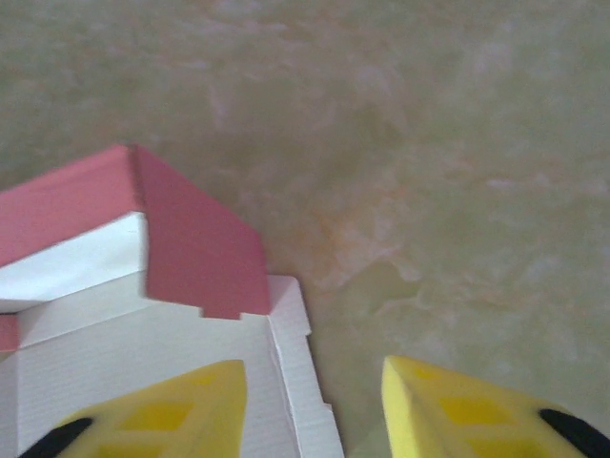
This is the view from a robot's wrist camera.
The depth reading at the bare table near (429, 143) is 9.4in.
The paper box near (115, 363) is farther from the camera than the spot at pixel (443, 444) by 7.6in.
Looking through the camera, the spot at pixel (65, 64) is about 13.1in away.
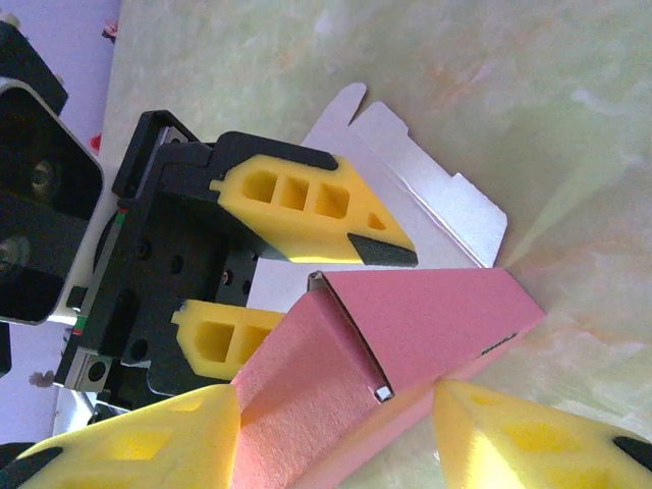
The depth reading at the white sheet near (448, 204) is 8.0in.
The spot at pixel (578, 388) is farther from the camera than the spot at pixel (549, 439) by 3.5in.
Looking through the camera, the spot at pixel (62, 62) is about 23.1in away.
